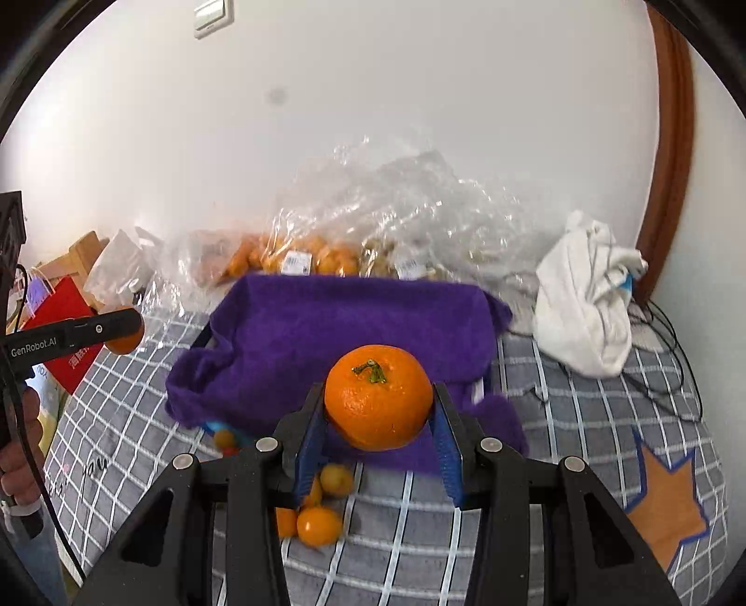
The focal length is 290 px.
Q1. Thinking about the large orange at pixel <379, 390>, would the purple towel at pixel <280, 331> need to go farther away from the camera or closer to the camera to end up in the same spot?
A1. closer

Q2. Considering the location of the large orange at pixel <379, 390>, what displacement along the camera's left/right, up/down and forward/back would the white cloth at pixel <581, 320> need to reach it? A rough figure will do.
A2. left 204mm, down 20mm, back 145mm

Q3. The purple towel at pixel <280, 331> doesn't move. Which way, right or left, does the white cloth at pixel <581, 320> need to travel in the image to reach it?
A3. left

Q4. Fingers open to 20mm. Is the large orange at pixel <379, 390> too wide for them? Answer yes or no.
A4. yes

